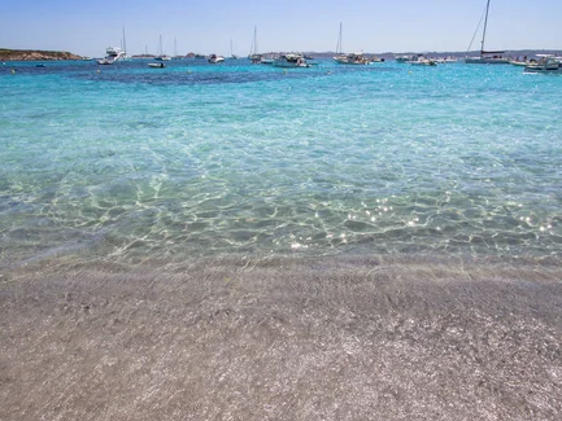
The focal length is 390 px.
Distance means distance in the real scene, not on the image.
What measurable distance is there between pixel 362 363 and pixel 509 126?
64.9 ft

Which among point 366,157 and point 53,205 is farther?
point 366,157

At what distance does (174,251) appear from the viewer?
746 centimetres

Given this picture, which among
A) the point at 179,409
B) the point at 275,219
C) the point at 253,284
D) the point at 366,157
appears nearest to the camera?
the point at 179,409

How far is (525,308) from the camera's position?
18.0ft

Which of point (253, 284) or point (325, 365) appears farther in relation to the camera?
point (253, 284)

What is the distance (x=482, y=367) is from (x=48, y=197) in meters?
10.4

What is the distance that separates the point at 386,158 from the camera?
13.6 metres

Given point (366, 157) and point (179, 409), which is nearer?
point (179, 409)

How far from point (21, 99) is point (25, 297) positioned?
112ft

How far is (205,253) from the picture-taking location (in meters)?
7.39

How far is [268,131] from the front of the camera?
1902 cm

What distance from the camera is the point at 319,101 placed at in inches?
1275

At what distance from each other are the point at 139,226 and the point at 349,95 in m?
33.1

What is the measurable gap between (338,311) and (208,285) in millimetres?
2140

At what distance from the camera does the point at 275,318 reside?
5420mm

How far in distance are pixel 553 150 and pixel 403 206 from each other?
30.0 feet

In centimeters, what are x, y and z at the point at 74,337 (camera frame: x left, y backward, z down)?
(266, -510, 165)

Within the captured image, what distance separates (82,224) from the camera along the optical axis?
8655 millimetres

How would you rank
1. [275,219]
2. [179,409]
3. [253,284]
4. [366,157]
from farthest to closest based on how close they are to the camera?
[366,157], [275,219], [253,284], [179,409]

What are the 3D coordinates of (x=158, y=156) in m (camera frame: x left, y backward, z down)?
(4.46, -14.59, -1.99)

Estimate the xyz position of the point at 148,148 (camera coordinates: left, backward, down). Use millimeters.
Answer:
(5246, -15823, -2464)

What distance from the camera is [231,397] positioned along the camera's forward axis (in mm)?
4075
